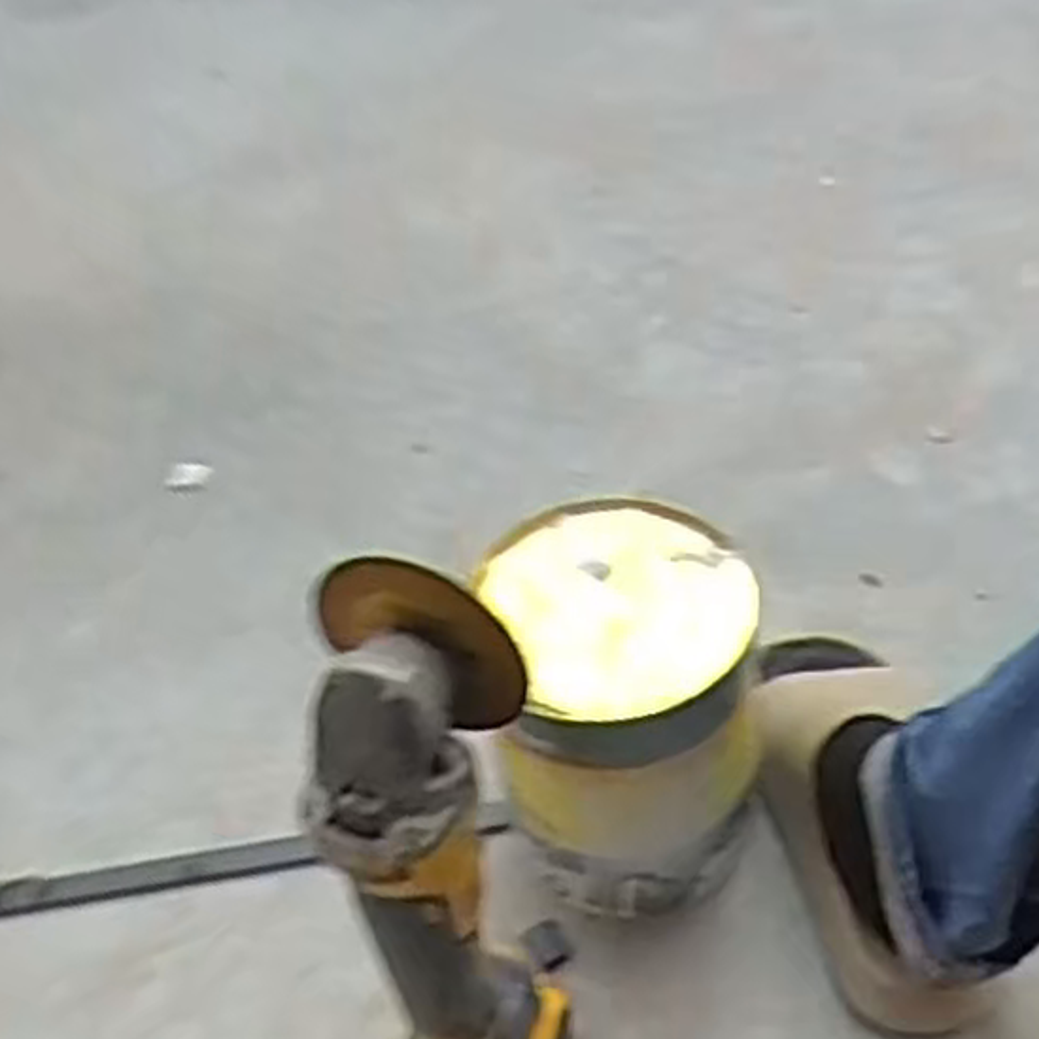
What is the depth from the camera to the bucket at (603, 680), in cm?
82.4
